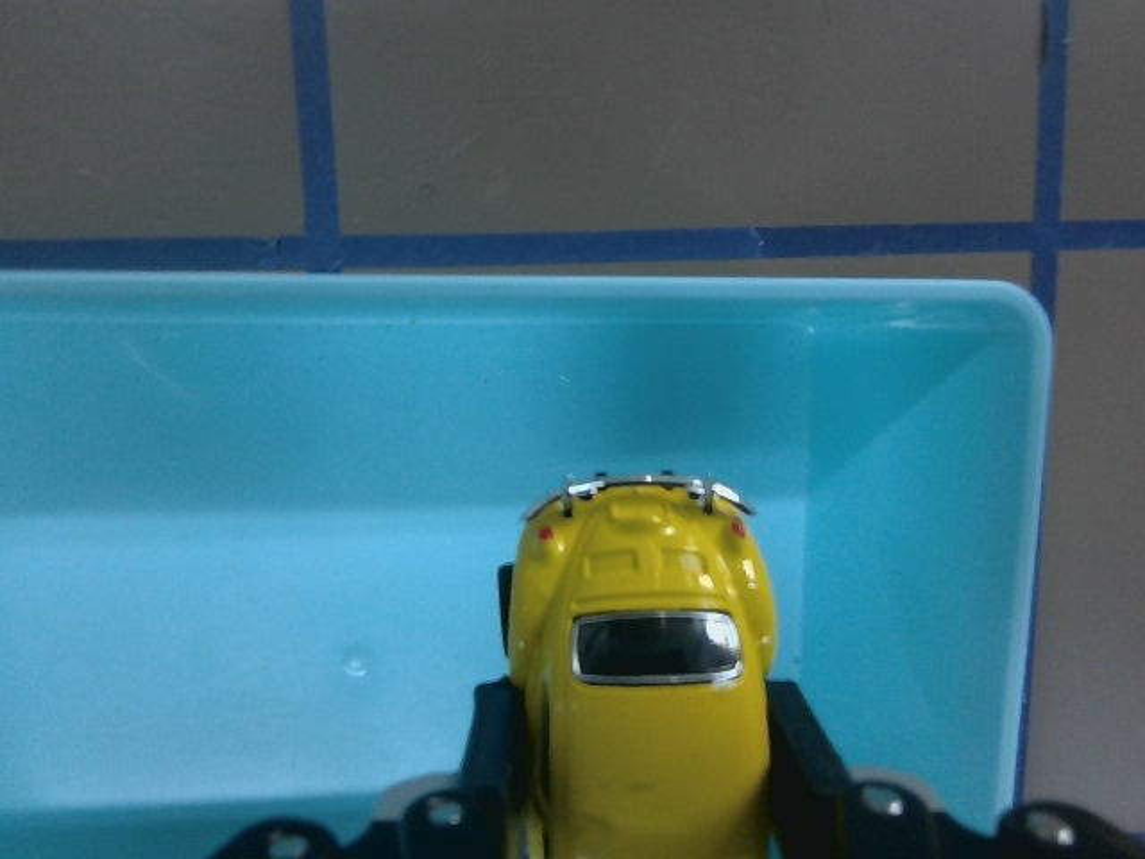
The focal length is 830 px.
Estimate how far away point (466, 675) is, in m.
0.271
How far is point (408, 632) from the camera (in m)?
0.266
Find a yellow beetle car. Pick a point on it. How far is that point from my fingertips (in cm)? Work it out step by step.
Where the fingertips would meet: at (639, 735), depth ~ 16.0 cm
Yellow beetle car: at (644, 698), depth ~ 13.2 cm
Forward = object depth - fingertip depth = 13.2 - 16.0 = -2.8 cm
Right of the fingertips ~ -0.1 cm
Down from the fingertips ~ -1.6 cm
Total distance = sqrt(forward**2 + right**2 + down**2) = sqrt((-2.8)**2 + (-0.1)**2 + (-1.6)**2) = 3.2 cm
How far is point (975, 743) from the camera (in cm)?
19.8
